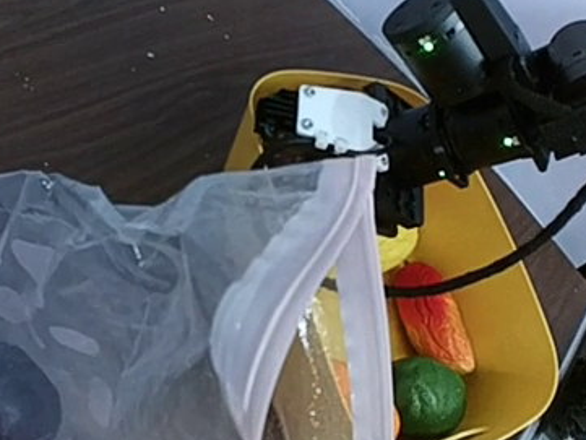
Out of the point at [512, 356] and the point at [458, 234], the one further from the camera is the point at [458, 234].
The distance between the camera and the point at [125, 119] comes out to 48.1 cm.
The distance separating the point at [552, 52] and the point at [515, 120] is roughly 5.2 cm.
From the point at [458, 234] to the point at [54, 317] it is 35.2 cm.
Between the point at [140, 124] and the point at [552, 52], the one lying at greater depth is the point at [140, 124].
